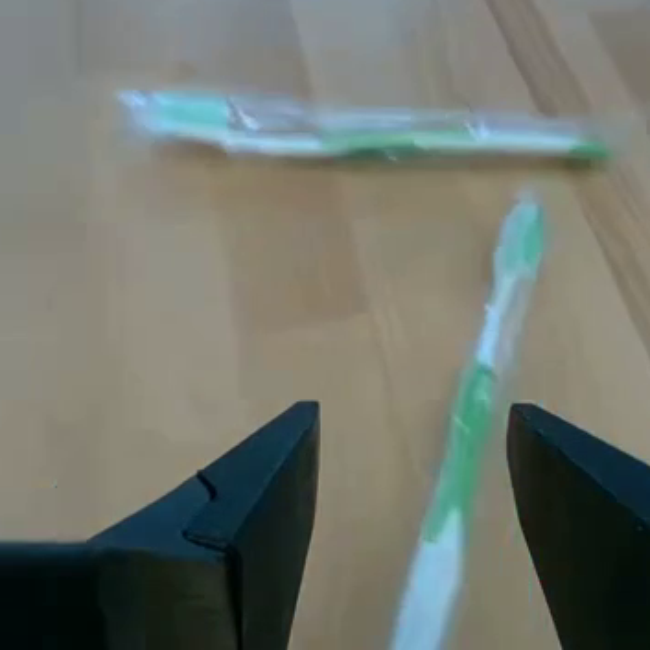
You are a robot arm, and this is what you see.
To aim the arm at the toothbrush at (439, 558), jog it 0.6 in right and 2.8 in down.
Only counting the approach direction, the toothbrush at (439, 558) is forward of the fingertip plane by 1.8 in.
